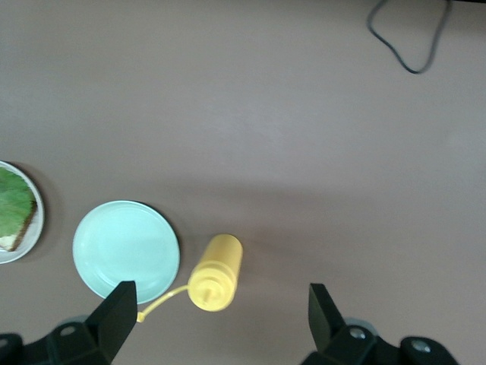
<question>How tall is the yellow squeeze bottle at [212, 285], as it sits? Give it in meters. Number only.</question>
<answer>0.175</answer>
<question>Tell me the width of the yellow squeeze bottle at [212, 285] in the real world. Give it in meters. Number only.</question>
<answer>0.058</answer>
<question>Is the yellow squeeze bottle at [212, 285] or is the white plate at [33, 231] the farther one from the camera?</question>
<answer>white plate</answer>
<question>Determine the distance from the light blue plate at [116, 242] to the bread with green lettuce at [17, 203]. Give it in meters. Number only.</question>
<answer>0.196</answer>
